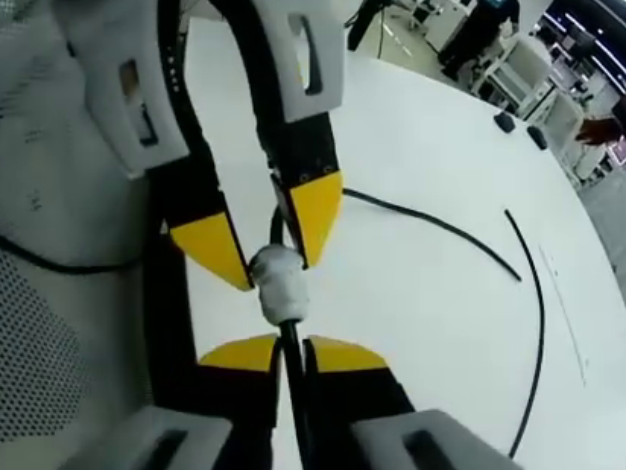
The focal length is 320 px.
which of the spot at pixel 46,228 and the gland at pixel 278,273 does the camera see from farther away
The spot at pixel 46,228.

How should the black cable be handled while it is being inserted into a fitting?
It should be held firmly near its end and pushed in straight, without bending it sharply.

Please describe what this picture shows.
Two grippers with yellow-tipped fingers hold a whitish-grey fitting and a black cable above a white table, with a room containing chairs and desks in the background.

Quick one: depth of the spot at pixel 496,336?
Approximately 12.8 inches.

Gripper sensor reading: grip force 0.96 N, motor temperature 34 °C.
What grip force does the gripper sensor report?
The reported grip force is 0.96 N.

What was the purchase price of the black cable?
The price of the cable cannot be determined from the photo.

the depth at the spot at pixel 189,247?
Approximately 4.2 inches.

